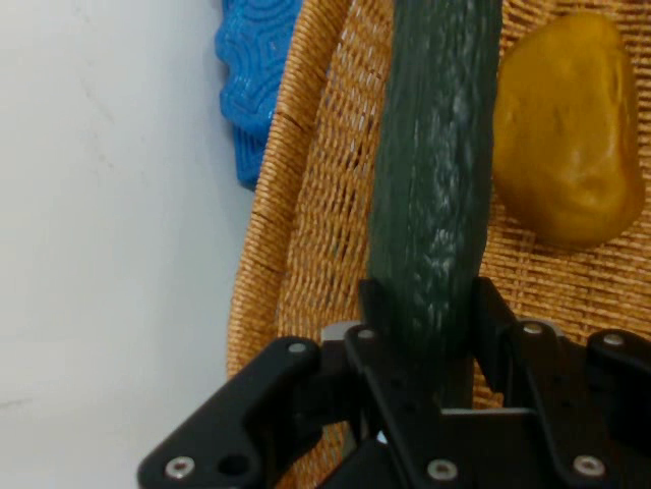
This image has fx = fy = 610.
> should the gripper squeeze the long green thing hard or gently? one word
gently
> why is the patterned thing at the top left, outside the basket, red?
it's not red, it's blue
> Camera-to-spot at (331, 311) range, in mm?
293 mm.
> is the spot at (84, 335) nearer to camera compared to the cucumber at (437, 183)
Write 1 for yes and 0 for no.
0
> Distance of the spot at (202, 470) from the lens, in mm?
102 mm.
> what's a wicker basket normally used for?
it's used for holding or carrying things like food and household items.
